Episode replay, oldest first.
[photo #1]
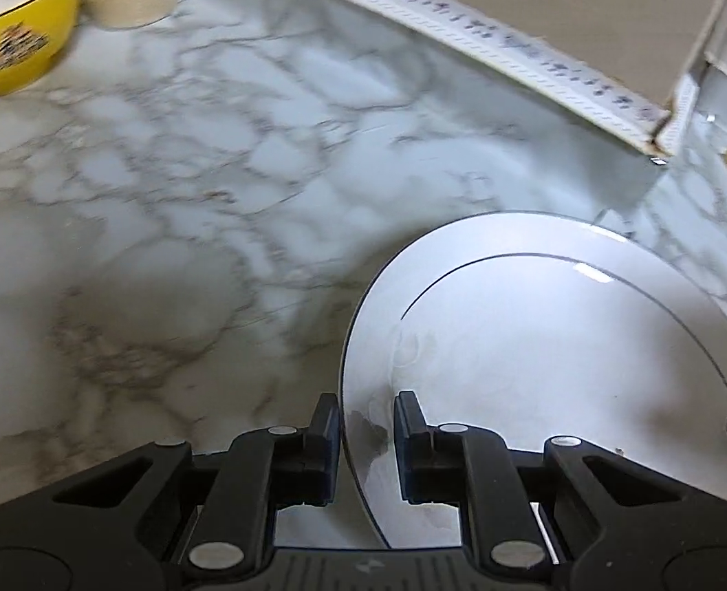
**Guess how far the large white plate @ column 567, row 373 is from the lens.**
211 mm

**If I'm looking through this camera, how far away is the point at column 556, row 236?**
230 mm

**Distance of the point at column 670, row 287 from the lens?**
224 mm

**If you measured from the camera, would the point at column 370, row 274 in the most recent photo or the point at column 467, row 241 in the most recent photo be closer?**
The point at column 467, row 241 in the most recent photo

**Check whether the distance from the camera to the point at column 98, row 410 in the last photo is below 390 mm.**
Yep

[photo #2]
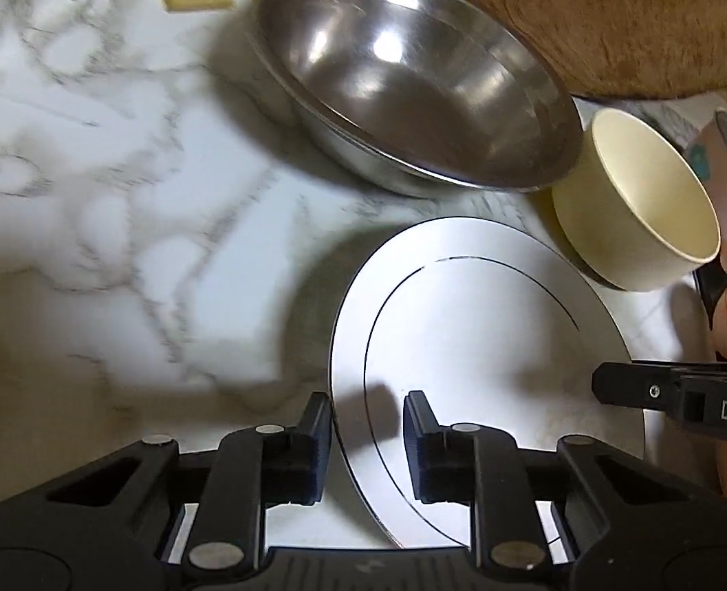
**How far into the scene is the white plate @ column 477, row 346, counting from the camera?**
202 mm

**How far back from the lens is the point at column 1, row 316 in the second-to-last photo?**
208 mm

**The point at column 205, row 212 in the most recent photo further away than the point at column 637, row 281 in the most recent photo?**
Nope

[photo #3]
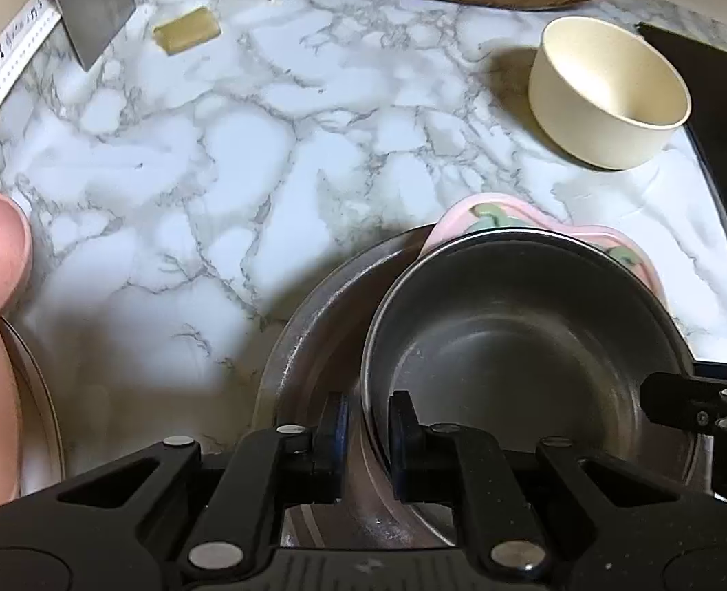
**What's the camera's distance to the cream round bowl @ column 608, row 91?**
358 mm

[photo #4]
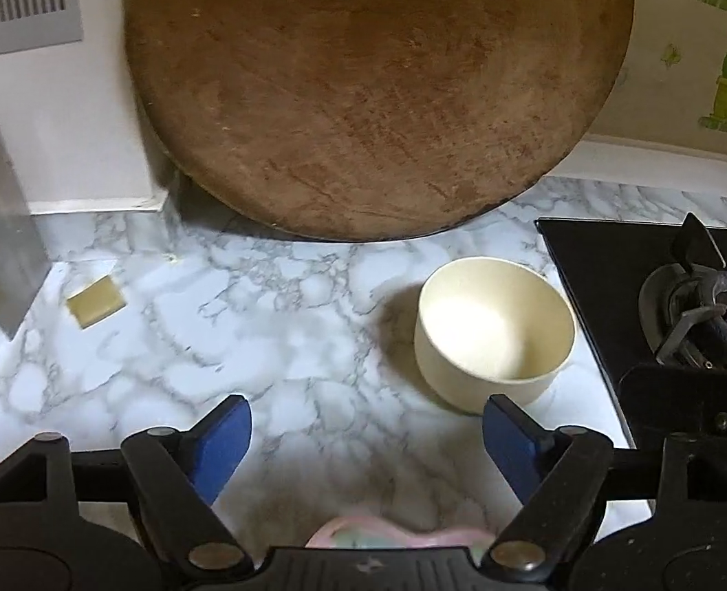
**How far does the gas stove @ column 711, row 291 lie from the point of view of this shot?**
404 mm

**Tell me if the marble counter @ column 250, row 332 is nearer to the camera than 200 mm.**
Nope

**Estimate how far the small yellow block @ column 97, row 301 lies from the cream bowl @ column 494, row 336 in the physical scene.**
335 mm

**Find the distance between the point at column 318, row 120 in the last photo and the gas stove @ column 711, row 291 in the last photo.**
385 mm

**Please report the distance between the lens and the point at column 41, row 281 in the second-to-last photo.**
260 mm

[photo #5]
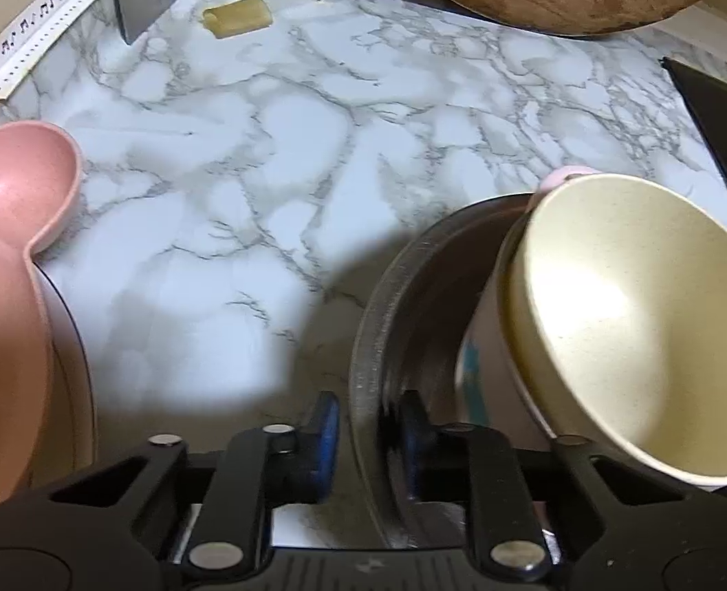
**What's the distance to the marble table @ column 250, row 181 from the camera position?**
274 mm

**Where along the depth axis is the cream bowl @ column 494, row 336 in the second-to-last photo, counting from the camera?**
415 mm

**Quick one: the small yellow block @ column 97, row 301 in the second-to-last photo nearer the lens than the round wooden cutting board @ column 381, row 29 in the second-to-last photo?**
Nope

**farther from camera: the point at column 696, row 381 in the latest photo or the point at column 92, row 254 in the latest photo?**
The point at column 92, row 254 in the latest photo

